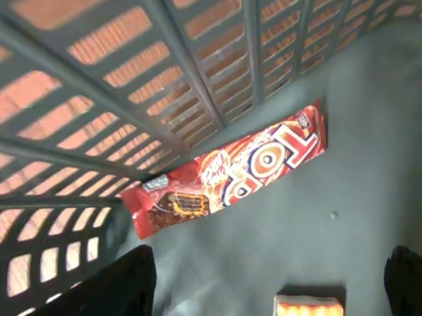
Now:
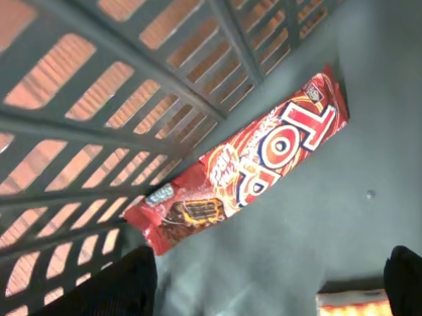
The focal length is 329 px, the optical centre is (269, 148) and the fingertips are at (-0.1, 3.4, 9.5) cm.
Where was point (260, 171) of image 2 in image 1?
[246, 177]
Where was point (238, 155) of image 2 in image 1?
[230, 161]
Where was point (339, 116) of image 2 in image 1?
[320, 144]
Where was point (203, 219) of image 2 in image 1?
[189, 211]
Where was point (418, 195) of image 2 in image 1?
[374, 222]
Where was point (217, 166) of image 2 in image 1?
[210, 167]
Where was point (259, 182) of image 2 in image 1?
[244, 187]
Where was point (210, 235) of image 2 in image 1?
[190, 228]
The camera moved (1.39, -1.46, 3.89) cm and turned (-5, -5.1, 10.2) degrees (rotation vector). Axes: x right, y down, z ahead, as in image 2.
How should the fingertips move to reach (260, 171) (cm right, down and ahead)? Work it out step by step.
Match in image 1: (246, 177)
Lens distortion: small
Without the rotation = (246, 177) rotated by (5, 5.1, -10.2) degrees = (278, 149)
Parallax in y = 149 - 171 = -22 px
Pixels from centre = 149 - 148 = 1 px
Depth = (focal length * move down - pixels from centre * move ahead) / parallax = (329 * (-1.46) - 1 * 3.89) / (-22) = (-480.34 - 3.89) / (-22) = -484.23 / (-22) = 22.0 cm
Right of the camera = (x - centre x) * depth / focal length = (260 - 269) * 22.0 / 329 = -0.6 cm
Down from the camera = (y - centre y) * depth / focal length = (171 - 148) * 22.0 / 329 = 1.5 cm
From the fingertips = (right, down, depth) - fingertips = (-0.6, 1.5, 22.0) - (-0.1, 3.4, 9.5) = (-0.5, -1.9, 12.5) cm
Between the fingers? no
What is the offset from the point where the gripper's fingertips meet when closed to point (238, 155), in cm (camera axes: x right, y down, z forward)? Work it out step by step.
Match in image 1: (230, 161)
Lens distortion: small
Without the rotation = (230, 161) rotated by (5, 5.1, -10.2) degrees = (260, 136)
Parallax in x = 260 - 238 = 22 px
Pixels from centre = 260 - 269 = -9 px
Depth = (focal length * move right - pixels from centre * move ahead) / parallax = (329 * 1.39 - (-9) * 3.89) / 22 = (457.31 - (-35.01)) / 22 = 492.32 / 22 = 22.4 cm
Right of the camera = (x - centre x) * depth / focal length = (238 - 269) * 22.4 / 329 = -2.1 cm
Down from the camera = (y - centre y) * depth / focal length = (155 - 148) * 22.4 / 329 = 0.5 cm
From the fingertips = (right, down, depth) - fingertips = (-2.1, 0.5, 22.4) - (-0.1, 3.4, 9.5) = (-2.0, -2.9, 12.9) cm
Between the fingers? no
